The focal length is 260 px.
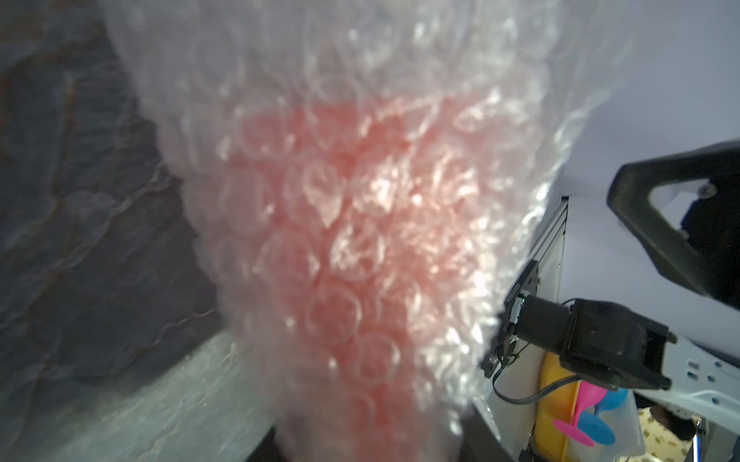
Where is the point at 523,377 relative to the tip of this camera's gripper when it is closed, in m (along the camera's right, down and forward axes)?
(0.301, 0.226, 0.417)

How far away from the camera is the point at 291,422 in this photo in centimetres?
6.3

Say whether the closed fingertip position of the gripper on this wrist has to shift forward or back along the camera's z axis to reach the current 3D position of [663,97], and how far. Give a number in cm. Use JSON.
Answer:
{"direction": "forward", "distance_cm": 29.6}

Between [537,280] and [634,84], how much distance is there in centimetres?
31.8

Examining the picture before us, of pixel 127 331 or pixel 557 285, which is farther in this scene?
pixel 557 285

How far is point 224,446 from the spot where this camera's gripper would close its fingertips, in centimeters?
7.9

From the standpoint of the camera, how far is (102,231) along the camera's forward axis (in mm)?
78

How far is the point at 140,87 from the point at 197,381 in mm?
100

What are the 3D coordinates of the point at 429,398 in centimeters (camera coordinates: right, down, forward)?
(1.5, 4.1, 6.6)

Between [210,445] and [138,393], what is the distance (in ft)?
0.133

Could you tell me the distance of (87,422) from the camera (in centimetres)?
8.2

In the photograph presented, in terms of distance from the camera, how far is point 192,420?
0.104m

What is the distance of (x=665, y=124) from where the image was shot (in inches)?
15.93

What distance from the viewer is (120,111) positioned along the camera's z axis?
77 millimetres

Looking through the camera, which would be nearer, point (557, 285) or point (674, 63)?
point (674, 63)

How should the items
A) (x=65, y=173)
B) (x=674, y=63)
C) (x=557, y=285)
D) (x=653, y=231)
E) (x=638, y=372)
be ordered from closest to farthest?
(x=65, y=173)
(x=653, y=231)
(x=638, y=372)
(x=674, y=63)
(x=557, y=285)

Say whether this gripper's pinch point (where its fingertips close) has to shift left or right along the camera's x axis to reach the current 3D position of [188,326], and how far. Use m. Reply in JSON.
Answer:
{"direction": "left", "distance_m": 0.069}

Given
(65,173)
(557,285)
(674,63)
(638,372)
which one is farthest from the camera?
(557,285)

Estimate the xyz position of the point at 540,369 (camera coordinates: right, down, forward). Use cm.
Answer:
(40.3, 31.5, 61.6)

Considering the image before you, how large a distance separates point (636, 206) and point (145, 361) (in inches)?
7.05

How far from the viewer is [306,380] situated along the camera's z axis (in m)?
0.068

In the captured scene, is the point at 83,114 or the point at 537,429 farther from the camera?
the point at 537,429

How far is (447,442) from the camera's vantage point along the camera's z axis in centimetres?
6.4

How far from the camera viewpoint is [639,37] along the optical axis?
0.366m

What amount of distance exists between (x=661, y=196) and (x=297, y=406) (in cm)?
13.1

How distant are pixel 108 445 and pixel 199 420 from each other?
0.027m

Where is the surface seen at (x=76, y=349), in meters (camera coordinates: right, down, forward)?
(-0.089, 0.034, 0.078)
